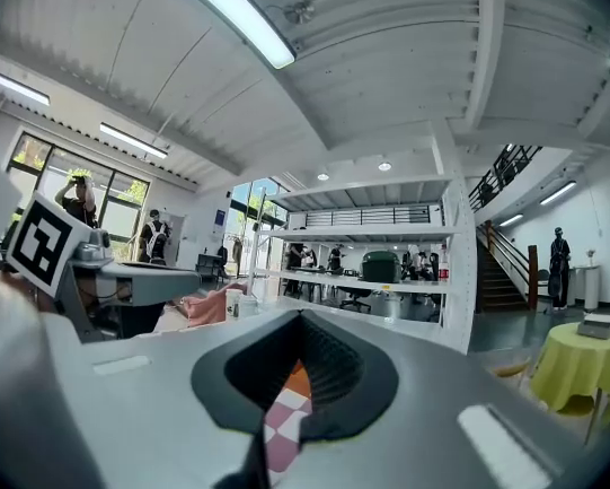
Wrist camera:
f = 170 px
How much further away from here is the surface at (x=237, y=229) than the surface at (x=219, y=85) (centimetres)? Roughly is fine. 416 centimeters.
i need the depth for the surface at (x=398, y=284)
Use centimetres. Roughly is fine. 118 centimeters.
I'd like to know which is nearer the camera: the surface at (x=399, y=164) or the surface at (x=398, y=107). The surface at (x=398, y=107).
What's the z-distance of the surface at (x=283, y=125) from the camera (centimetres)? Roughly is fine. 191 centimeters.
How far does the surface at (x=319, y=182) lie from the point of view of this shot (centimetres)? Roughly is fine. 744 centimeters.
What is the true 3D distance from the surface at (x=283, y=125) to the surface at (x=398, y=107) (centimetres)? Roughly is fine. 143 centimeters.
